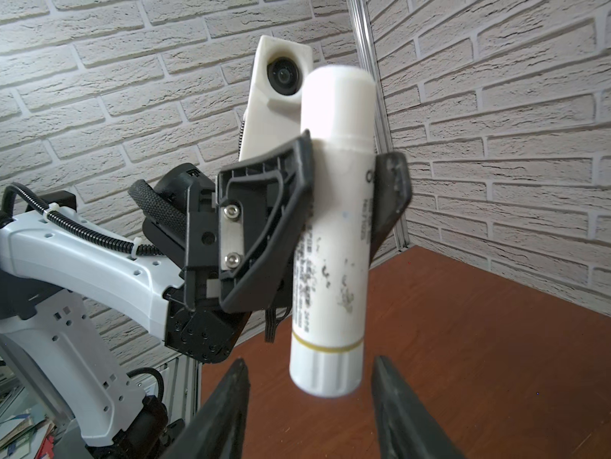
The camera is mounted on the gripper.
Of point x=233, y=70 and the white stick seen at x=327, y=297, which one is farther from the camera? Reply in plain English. I'd go with point x=233, y=70.
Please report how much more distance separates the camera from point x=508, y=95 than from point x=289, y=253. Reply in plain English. Looks like 385 mm.
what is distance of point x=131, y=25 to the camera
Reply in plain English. Looks like 534 mm.
